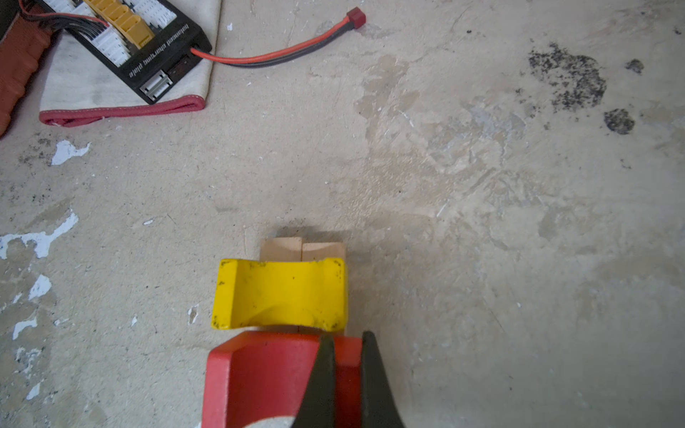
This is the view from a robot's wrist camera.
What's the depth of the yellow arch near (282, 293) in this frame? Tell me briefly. 4.5 inches from the camera.
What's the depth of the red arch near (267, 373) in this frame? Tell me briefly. 4.1 inches from the camera.
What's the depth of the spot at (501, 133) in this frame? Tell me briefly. 6.6 inches from the camera.
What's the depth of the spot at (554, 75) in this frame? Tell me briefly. 7.0 inches from the camera.
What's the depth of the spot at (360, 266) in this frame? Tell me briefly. 5.8 inches from the camera.
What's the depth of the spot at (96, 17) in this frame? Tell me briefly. 7.6 inches from the camera.
